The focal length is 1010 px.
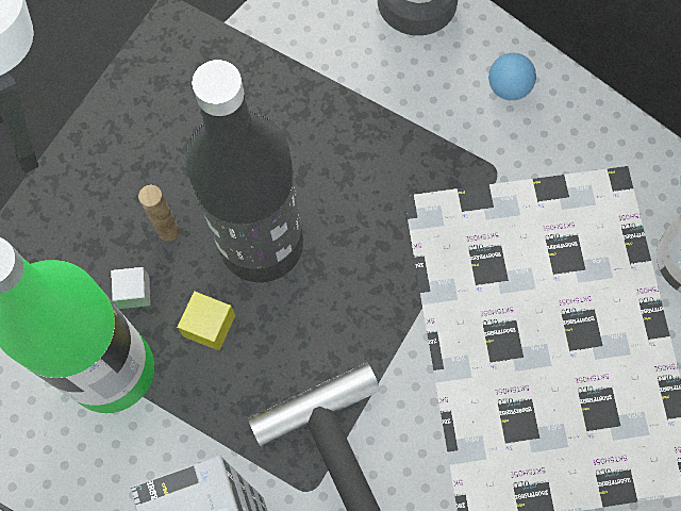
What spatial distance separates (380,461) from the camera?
2.785 feet

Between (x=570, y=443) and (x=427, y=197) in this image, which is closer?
(x=570, y=443)

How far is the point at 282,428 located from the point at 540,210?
304 mm

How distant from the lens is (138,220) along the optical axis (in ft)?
3.016

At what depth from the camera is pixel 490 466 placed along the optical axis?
33.25 inches

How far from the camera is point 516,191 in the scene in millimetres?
922

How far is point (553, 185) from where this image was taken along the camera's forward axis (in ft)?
3.029

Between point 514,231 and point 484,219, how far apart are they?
0.029m

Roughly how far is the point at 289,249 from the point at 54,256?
21.9 centimetres

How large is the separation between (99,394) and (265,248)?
17.2cm

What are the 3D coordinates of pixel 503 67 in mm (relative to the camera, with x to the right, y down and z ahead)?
(149, -171, 917)

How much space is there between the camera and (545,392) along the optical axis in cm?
86.3

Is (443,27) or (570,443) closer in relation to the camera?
(570,443)

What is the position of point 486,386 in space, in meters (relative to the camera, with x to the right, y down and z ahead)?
(0.126, 0.113, 0.866)

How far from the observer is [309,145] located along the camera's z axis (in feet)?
3.084

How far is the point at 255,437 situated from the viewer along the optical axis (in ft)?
2.727

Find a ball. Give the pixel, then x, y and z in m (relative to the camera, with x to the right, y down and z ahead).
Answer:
[512,77], at (0.156, -0.162, 0.914)

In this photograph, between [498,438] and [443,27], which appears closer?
[498,438]
